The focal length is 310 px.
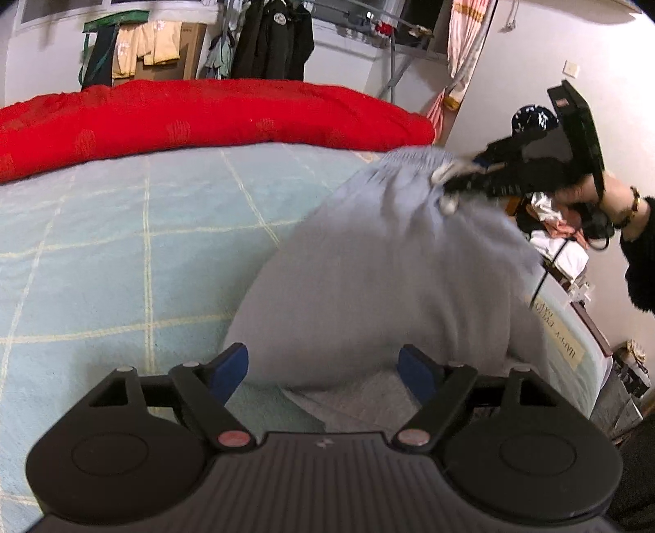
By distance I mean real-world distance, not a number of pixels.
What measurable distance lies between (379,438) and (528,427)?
3.8 cm

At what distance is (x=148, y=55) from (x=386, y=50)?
197.1cm

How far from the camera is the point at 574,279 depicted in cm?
88.8

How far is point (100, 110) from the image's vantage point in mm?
405

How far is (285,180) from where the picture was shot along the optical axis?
0.51 m

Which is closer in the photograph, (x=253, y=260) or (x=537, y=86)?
(x=253, y=260)

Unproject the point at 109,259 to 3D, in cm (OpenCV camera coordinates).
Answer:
(-23.6, -1.8, 26.9)

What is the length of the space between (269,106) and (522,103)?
4.957ft

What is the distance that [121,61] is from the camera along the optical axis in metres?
1.00

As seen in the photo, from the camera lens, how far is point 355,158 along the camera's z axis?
2.353 feet

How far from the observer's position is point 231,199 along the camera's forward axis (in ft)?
1.39

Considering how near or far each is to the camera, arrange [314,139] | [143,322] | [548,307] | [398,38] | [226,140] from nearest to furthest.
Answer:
[143,322] < [548,307] < [226,140] < [314,139] < [398,38]

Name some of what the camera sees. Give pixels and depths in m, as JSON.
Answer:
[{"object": "light blue bed", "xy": [123, 246], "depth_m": 0.290}, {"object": "long red quilt", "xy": [204, 115], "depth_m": 0.515}]

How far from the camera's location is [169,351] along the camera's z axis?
0.22 m

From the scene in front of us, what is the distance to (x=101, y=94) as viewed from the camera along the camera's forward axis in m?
0.51

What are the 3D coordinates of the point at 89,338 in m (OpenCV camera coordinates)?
(-0.202, 0.053, 0.197)

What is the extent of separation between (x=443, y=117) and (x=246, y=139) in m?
1.75
